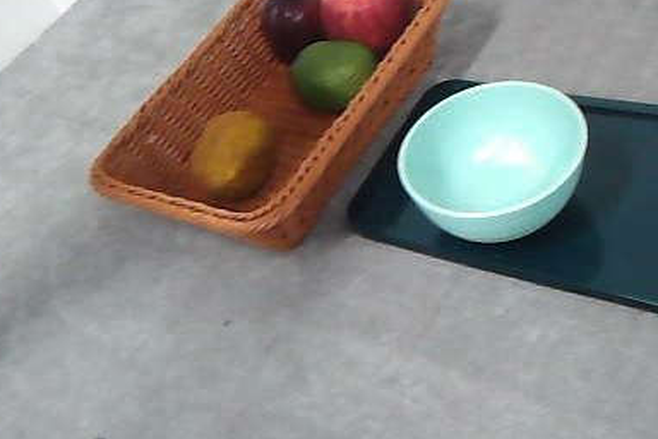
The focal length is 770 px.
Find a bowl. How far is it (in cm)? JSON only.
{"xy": [490, 163], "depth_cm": 54.3}
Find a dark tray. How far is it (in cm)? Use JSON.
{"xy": [653, 228], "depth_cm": 48.7}
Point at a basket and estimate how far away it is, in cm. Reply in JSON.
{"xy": [232, 72], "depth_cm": 65.9}
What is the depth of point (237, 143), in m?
0.565
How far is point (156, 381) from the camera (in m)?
0.527
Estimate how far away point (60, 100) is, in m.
0.780
